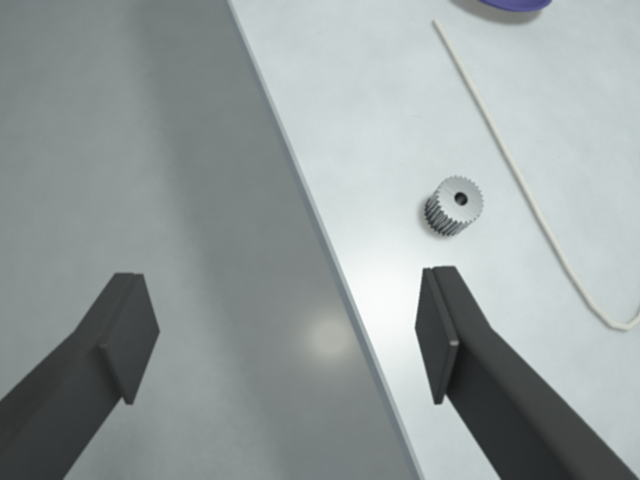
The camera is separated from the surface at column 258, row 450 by 76 centimeters.
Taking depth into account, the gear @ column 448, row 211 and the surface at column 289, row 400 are 68 centimeters apart.
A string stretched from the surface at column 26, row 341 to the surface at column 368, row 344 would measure 88 centimeters.
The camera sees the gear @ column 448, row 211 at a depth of 20 centimeters.
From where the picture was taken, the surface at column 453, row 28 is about 26 centimeters away.
